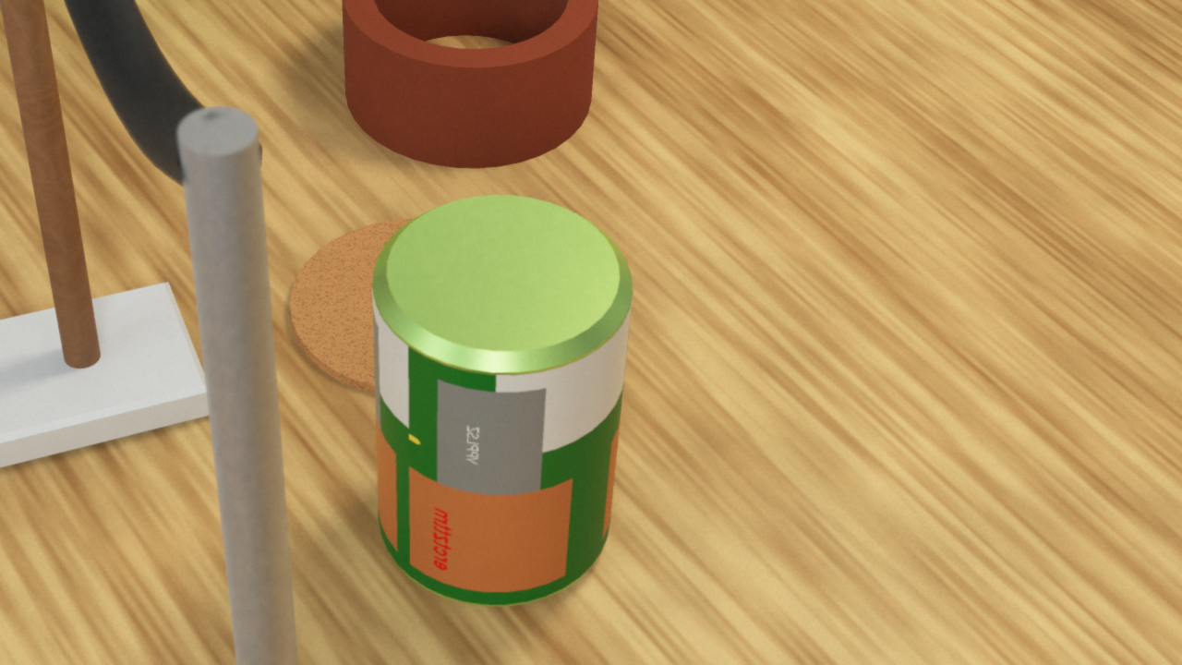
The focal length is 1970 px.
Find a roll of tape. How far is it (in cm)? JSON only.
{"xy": [469, 86], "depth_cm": 73.5}
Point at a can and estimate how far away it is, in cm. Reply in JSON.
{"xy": [498, 396], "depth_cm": 54.0}
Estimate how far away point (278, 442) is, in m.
0.351
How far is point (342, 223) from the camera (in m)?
0.734
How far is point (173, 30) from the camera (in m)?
0.815
